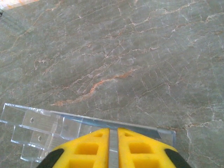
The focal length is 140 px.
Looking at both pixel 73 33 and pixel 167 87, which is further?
pixel 73 33

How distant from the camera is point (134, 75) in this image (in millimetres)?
226

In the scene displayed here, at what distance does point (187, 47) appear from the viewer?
20.7cm

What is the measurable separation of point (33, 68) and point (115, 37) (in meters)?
0.215

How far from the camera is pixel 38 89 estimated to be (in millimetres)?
301

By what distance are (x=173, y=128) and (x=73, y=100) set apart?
17.3cm

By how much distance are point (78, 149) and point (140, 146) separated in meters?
0.032

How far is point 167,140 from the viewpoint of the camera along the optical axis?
0.178m

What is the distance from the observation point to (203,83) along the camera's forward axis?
0.183 m

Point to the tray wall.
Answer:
[42,122]

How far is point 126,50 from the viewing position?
246mm

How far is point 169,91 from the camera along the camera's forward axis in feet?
0.646

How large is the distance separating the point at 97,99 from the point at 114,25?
0.153m

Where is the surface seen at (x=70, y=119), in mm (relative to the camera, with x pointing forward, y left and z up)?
(245, 77, -65)

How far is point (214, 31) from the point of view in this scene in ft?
0.653

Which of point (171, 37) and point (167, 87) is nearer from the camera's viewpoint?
point (167, 87)

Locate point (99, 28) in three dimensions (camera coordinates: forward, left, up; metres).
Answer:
(0.290, 0.030, 0.116)

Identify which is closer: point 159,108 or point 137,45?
point 159,108
